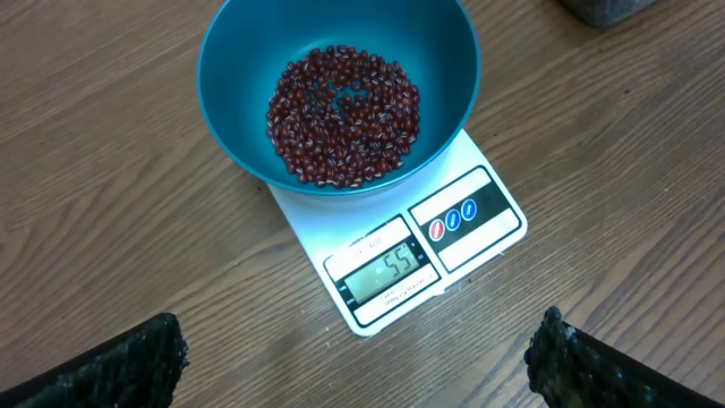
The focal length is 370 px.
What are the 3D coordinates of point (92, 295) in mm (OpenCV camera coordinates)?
(-213, 71, 286)

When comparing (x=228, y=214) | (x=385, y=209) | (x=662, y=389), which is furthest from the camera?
(x=228, y=214)

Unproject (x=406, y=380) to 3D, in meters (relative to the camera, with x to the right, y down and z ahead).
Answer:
(0.030, 0.124, 0.260)

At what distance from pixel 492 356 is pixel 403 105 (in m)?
0.191

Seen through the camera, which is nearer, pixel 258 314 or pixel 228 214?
pixel 258 314

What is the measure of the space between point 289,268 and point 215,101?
0.432 feet

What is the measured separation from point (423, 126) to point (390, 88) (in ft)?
0.123

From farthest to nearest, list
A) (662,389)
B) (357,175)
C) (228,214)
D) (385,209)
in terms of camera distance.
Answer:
(228,214) > (385,209) > (357,175) > (662,389)

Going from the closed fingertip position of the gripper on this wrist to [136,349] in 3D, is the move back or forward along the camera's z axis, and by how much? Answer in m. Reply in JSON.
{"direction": "back", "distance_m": 0.018}

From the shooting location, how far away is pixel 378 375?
26.1 cm

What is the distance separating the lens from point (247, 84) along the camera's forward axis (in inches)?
10.30

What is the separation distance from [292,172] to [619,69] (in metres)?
0.297

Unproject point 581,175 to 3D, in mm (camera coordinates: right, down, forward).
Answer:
(176, -24, 295)

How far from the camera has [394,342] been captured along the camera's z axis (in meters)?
0.267

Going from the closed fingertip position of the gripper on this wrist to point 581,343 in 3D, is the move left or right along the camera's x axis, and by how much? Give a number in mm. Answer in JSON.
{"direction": "right", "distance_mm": 48}

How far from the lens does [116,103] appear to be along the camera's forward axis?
13.12 inches

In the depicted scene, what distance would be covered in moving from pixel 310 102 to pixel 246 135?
54 millimetres

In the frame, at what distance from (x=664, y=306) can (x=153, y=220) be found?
0.399m

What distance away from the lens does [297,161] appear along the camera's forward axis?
0.842 ft

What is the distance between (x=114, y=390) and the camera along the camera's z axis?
7.1 cm

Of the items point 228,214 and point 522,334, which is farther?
point 228,214

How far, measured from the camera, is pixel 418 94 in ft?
0.895

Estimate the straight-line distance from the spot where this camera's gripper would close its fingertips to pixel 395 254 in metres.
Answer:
0.173

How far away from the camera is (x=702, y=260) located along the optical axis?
0.898 feet

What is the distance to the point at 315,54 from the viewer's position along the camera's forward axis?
0.926ft

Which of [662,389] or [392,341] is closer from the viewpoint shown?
[662,389]

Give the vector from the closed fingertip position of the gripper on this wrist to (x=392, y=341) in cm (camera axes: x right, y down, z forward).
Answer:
(2.2, 6.6, 17.2)
